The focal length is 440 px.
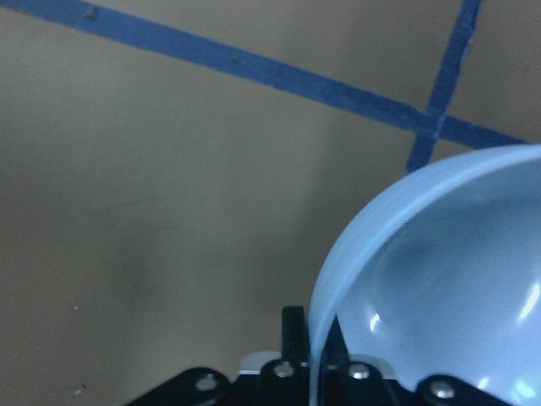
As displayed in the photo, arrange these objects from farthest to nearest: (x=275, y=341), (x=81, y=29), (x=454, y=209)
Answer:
1. (x=275, y=341)
2. (x=454, y=209)
3. (x=81, y=29)

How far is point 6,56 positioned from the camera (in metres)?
0.159

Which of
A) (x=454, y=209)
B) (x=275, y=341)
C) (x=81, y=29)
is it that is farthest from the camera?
(x=275, y=341)

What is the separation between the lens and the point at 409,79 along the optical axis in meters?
0.190

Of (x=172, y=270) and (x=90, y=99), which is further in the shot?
(x=172, y=270)

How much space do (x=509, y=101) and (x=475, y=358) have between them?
0.377 ft

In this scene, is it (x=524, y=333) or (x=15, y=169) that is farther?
(x=524, y=333)

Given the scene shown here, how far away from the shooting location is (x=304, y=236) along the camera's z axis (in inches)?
7.84

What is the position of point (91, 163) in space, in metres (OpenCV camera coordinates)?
(-0.071, -0.016, 0.174)

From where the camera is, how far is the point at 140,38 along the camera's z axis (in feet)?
0.544

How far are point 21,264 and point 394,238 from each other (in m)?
0.155

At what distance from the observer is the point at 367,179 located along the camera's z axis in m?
0.198

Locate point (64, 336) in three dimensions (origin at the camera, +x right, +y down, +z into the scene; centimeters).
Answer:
(-8.9, 5.8, 19.0)

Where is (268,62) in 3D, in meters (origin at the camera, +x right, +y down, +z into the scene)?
(-0.001, -0.056, 0.177)

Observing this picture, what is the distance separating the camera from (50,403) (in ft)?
0.646

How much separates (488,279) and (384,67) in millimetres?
101

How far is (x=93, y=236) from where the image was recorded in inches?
7.15

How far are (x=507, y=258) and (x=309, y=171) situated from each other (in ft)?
0.296

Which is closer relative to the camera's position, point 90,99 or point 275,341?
point 90,99

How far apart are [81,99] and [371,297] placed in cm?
14.5

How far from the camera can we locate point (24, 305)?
18.4cm

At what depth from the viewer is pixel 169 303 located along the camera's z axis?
0.641 ft
